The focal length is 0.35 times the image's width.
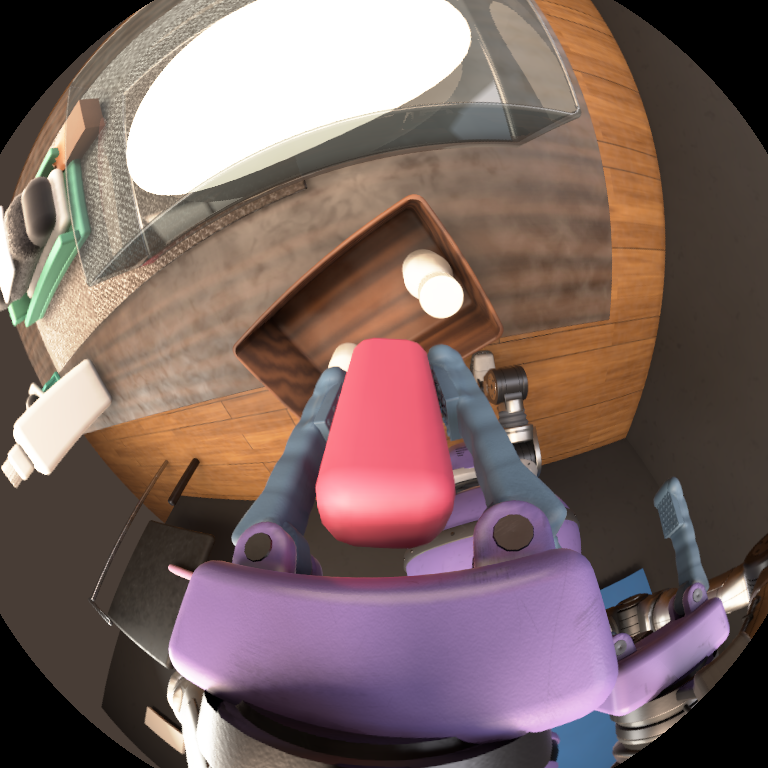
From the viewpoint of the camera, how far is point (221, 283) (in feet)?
0.958

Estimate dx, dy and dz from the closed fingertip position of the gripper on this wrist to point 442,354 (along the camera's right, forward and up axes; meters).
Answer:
(0.022, -0.019, 0.012)

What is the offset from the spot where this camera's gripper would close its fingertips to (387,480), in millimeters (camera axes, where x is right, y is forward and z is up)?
(-3, -81, -21)

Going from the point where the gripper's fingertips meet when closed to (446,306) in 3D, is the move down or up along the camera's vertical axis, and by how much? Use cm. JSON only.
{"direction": "up", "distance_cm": 5.1}

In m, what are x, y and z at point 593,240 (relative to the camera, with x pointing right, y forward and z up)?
(0.268, 0.237, 0.184)

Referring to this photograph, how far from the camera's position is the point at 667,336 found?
904mm

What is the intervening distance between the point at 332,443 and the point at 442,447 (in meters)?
0.028

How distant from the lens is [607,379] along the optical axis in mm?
1184

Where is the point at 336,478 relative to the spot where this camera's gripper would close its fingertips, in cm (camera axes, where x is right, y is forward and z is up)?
(-1.4, -8.0, -2.1)

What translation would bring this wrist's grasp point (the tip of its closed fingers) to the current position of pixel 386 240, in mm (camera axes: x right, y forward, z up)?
(-1, 127, 154)

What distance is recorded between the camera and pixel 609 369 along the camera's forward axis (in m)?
1.149

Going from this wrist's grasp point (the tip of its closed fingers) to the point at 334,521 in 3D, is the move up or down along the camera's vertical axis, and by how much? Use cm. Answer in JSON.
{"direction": "down", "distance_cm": 3.2}

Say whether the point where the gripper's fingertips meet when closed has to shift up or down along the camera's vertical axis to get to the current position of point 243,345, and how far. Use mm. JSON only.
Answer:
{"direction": "up", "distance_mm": 39}

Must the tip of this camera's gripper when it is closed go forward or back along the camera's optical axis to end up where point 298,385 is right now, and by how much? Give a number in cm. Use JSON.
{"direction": "forward", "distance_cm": 16.4}

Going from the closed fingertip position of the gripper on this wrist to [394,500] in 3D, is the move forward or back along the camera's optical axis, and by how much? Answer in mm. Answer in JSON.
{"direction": "back", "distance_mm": 83}

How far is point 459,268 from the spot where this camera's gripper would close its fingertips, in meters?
0.150

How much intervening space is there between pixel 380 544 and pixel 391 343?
0.258ft

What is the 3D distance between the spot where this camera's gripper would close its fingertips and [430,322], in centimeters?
19.8

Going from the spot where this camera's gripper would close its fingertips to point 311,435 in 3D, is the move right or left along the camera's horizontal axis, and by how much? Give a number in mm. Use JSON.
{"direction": "left", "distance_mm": 32}
